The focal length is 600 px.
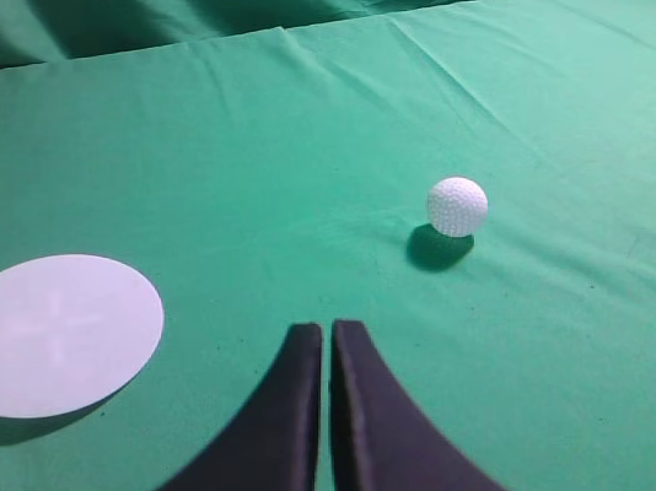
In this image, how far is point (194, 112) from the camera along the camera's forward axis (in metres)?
0.552

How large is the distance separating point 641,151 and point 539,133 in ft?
0.255

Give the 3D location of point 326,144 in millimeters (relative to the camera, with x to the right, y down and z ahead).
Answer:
(-2, -86, 506)

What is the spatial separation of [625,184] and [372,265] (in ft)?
0.686

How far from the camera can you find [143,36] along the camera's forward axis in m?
0.681

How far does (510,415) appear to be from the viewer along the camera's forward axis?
31.0 centimetres

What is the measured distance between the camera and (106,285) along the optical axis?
0.374 m

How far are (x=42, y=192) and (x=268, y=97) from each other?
221mm

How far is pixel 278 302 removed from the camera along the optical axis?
370mm

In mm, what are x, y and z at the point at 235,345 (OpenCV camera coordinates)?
(-53, 56, 346)

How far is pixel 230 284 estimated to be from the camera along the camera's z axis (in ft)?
1.254

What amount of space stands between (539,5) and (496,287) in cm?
51.1

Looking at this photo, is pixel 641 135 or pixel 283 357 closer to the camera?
pixel 283 357

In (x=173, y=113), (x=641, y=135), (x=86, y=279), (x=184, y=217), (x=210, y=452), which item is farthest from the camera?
(x=173, y=113)

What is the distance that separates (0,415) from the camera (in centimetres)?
30.3

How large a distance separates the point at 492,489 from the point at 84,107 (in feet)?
1.881

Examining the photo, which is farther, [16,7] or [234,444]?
[16,7]

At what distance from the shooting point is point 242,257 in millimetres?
402

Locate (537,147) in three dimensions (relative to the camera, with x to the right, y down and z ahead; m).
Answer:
(0.171, -0.080, 0.494)

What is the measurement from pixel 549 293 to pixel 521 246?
4.4cm

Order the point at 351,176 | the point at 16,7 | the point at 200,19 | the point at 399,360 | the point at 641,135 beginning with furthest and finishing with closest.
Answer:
1. the point at 200,19
2. the point at 16,7
3. the point at 641,135
4. the point at 351,176
5. the point at 399,360

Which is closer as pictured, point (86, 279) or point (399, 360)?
point (399, 360)

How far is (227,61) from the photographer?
0.633 m
